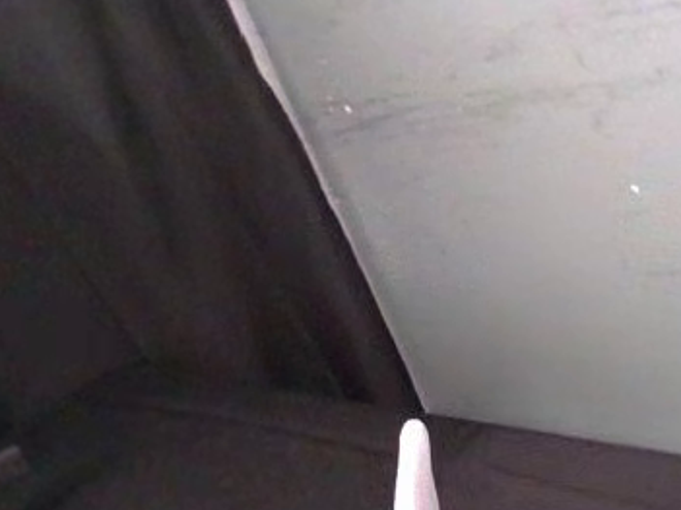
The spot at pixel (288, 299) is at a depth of 1.016 m.
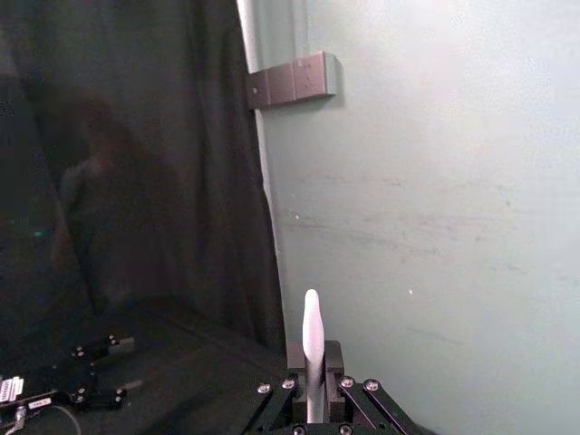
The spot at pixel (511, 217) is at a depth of 0.612 m.
